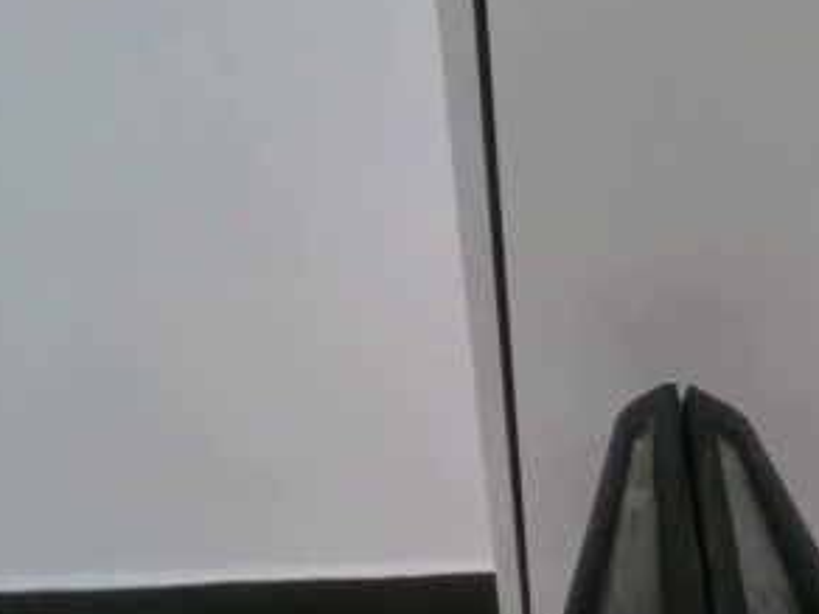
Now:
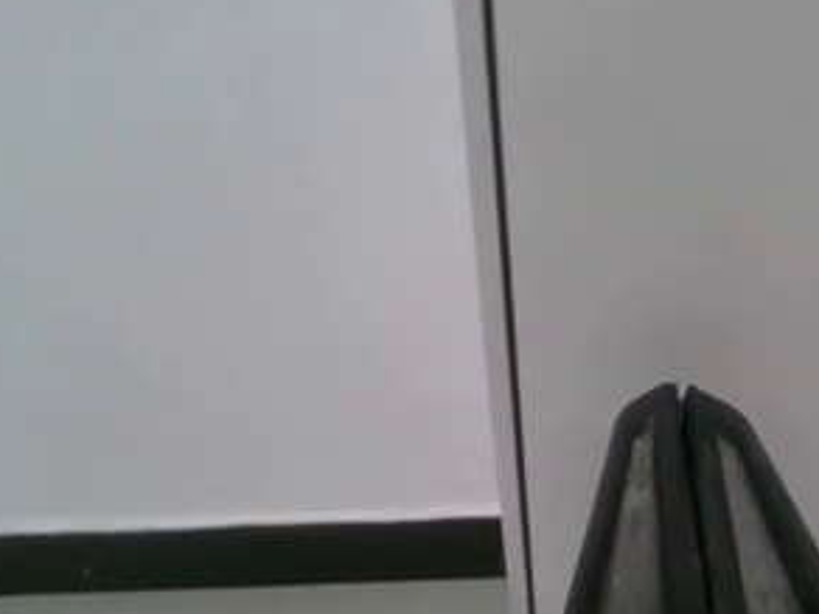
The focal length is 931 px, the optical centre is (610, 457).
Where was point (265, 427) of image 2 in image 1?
[245, 482]
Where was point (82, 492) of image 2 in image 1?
[51, 548]
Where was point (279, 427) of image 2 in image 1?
[261, 482]
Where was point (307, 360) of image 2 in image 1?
[290, 412]
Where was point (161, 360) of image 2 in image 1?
[132, 412]
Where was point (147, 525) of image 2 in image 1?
[121, 582]
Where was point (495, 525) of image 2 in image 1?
[489, 580]
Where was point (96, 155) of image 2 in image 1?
[55, 197]
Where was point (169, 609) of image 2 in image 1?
out of view
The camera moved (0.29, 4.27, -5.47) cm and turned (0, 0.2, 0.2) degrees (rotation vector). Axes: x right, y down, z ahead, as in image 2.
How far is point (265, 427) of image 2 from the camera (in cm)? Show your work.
Same point in image 1: (245, 482)
Lens distortion: small
Without the rotation = (245, 482) rotated by (0, -0.2, -0.2) degrees = (241, 483)
Parallax in y = 483 - 427 = 56 px
Pixels from centre = 483 - 457 = 26 px
Depth = (focal length * move down - pixels from centre * move ahead) / parallax = (931 * 4.27 - 26 * (-5.47)) / 56 = (3975.37 - (-142.22)) / 56 = 4117.59 / 56 = 73.5 cm
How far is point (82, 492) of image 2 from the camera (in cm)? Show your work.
Same point in image 1: (51, 548)
Lens distortion: small
Without the rotation = (51, 548) rotated by (0, -0.2, -0.2) degrees = (47, 550)
Parallax in y = 550 - 492 = 58 px
Pixels from centre = 550 - 457 = 93 px
Depth = (focal length * move down - pixels from centre * move ahead) / parallax = (931 * 4.27 - 93 * (-5.47)) / 58 = (3975.37 - (-508.71)) / 58 = 4484.08 / 58 = 77.3 cm
